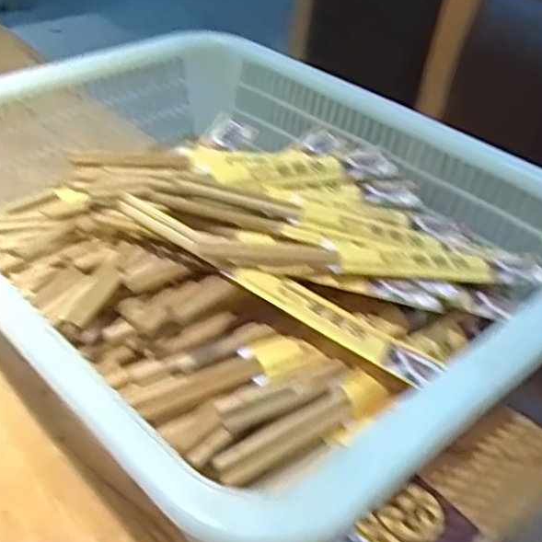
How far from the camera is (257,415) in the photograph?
393 mm

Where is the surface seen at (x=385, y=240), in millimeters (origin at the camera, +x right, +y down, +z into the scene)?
(77, -21, 468)

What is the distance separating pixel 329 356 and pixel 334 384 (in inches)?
0.74

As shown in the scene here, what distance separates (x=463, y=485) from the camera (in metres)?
0.421

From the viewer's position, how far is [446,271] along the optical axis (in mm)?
448

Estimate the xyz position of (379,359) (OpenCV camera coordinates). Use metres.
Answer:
(0.064, 0.052, 0.412)

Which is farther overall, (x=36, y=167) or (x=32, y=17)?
(x=32, y=17)

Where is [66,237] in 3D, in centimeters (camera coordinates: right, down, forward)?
(-15.0, -2.4, 49.7)

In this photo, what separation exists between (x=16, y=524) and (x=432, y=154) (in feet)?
1.262

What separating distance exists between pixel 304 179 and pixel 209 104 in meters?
0.193

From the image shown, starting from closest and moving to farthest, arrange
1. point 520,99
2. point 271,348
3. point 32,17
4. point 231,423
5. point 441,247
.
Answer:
point 231,423
point 271,348
point 441,247
point 520,99
point 32,17

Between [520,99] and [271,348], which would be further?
[520,99]

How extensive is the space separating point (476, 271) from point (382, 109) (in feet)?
0.580

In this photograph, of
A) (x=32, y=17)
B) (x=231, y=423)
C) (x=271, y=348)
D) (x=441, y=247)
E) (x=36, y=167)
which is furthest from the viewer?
(x=32, y=17)

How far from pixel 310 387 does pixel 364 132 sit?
0.838ft

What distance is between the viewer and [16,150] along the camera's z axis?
0.570 meters

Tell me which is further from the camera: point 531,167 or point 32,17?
point 32,17

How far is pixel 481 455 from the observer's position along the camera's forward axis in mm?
436

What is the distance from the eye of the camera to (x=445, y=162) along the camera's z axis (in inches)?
20.79

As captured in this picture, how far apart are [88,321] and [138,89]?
10.62 inches

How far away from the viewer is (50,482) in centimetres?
40.5

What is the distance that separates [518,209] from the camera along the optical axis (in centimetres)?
48.5

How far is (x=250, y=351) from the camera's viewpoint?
1.398ft
